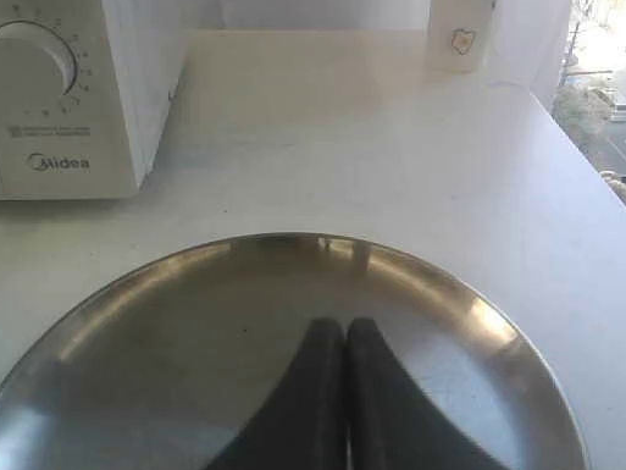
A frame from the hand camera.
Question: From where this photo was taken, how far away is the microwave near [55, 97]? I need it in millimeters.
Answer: 351 mm

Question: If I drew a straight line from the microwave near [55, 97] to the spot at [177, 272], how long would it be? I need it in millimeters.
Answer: 123 mm

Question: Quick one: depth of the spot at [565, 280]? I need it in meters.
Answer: 0.382 m

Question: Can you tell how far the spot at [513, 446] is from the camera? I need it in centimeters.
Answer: 28.0 cm

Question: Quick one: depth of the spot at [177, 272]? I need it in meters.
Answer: 0.359 m

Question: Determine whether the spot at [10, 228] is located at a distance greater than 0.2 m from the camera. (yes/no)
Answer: yes

